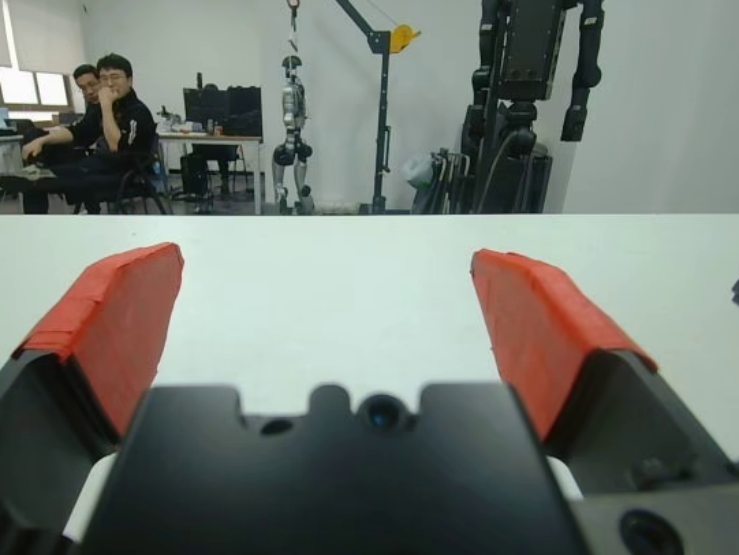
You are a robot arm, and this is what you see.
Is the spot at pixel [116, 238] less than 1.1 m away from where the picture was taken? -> yes
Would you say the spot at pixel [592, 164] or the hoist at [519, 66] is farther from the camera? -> the spot at pixel [592, 164]
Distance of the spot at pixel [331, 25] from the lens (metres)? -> 3.3 m
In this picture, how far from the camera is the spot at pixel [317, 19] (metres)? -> 3.3 m
